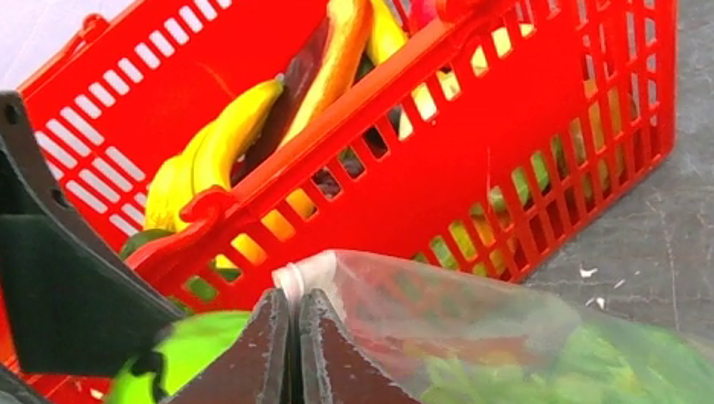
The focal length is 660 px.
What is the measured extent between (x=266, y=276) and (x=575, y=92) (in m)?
0.201

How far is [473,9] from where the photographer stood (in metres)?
0.296

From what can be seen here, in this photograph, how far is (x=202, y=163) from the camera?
49.6 centimetres

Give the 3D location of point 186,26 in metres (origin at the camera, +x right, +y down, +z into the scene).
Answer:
(-0.138, -0.141, 0.527)

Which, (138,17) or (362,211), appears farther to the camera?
(138,17)

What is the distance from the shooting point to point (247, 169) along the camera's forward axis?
0.518m

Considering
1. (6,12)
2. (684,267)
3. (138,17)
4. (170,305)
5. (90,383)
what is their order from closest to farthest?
(170,305) < (90,383) < (684,267) < (138,17) < (6,12)

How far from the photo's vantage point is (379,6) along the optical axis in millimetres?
549

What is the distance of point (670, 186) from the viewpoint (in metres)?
0.470

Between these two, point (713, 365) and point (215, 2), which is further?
point (215, 2)

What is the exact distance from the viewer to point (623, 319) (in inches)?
16.24

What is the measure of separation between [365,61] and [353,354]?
0.469m

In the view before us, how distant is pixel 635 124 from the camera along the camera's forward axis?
43.0 cm

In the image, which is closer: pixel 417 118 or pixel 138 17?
pixel 417 118

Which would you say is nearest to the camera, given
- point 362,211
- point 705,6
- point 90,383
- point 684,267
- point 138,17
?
point 90,383

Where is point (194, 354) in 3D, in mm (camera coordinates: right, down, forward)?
(-46, 43, 181)

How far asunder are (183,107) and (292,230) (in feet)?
0.883

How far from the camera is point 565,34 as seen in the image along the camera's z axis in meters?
0.352

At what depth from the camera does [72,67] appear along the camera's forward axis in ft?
1.653

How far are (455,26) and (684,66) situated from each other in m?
0.318

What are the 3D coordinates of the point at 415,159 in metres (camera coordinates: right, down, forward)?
(0.029, -0.022, 0.343)

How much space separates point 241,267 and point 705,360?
0.254m

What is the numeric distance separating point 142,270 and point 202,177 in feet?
0.718
